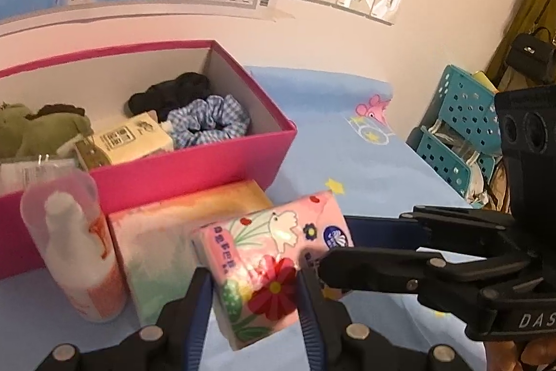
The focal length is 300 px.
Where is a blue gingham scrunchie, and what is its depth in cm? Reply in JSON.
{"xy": [208, 122], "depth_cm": 29.2}
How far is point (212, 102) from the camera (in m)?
0.294
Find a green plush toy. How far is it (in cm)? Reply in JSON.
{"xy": [20, 131], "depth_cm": 21.0}
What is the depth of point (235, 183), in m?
0.245
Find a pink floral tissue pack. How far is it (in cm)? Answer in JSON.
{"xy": [265, 257], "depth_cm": 12.2}
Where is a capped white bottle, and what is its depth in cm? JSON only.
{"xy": [78, 257], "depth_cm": 13.1}
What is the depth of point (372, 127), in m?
0.497
